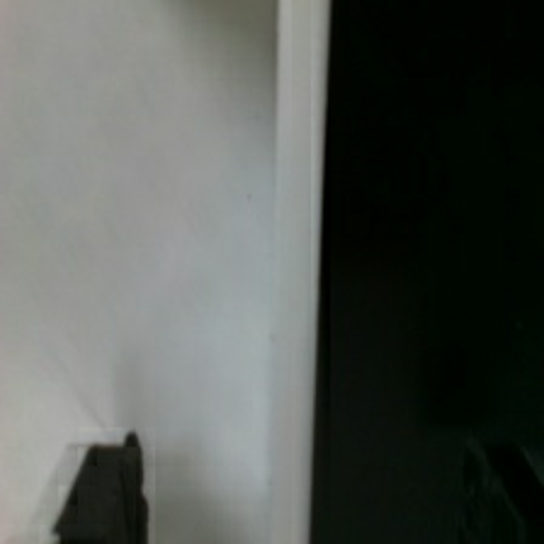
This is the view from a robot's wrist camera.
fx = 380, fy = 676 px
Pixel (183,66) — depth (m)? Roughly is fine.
0.09
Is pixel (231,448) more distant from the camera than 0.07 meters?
yep
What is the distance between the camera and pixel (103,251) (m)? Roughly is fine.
0.10
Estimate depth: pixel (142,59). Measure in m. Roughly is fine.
0.09
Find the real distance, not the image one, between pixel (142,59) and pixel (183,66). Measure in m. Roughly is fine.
0.01
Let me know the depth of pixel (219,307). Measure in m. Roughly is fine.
0.10
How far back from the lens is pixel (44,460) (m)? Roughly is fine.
0.11
